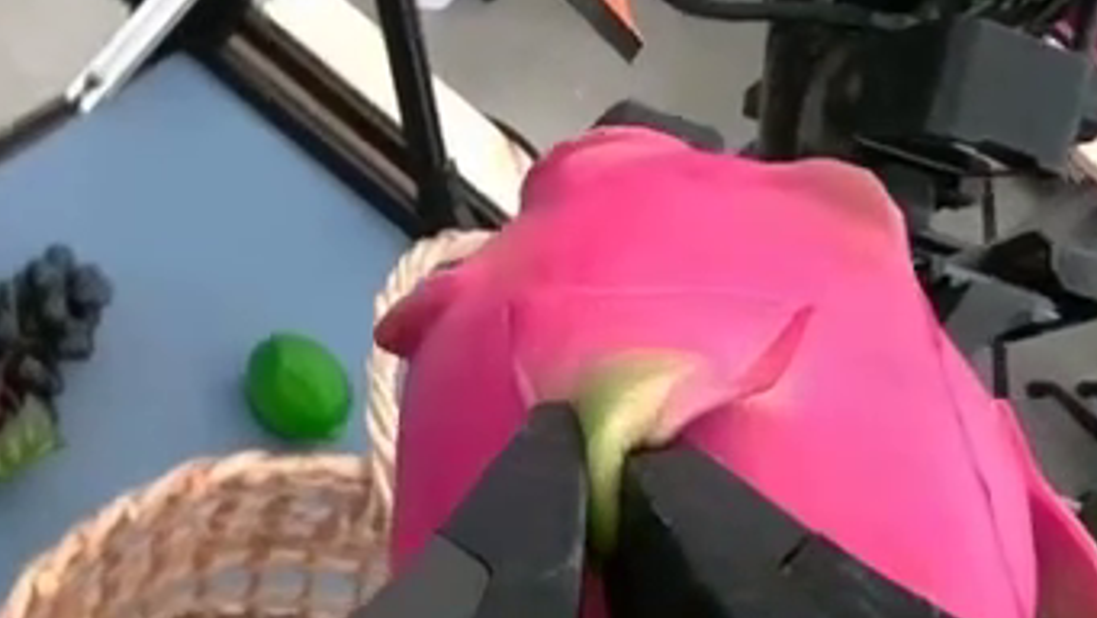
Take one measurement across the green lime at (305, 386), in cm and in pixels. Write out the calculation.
True size ≈ 5.7 cm
Edge pixels: (246, 386), (349, 386)
Apparent size = 349 − 246 = 103 px
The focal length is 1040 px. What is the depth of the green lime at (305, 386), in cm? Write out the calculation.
Distance from the camera = focal length × true size ÷ apparent size = 1040 × 5.7 ÷ 103 = 57.6 cm
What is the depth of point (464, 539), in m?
0.073
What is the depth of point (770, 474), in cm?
10.3
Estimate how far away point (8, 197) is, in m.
0.579
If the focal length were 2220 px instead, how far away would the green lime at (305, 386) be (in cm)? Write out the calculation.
Distance from the camera = focal length × true size ÷ apparent size = 2220 × 5.7 ÷ 103 = 122.9 cm
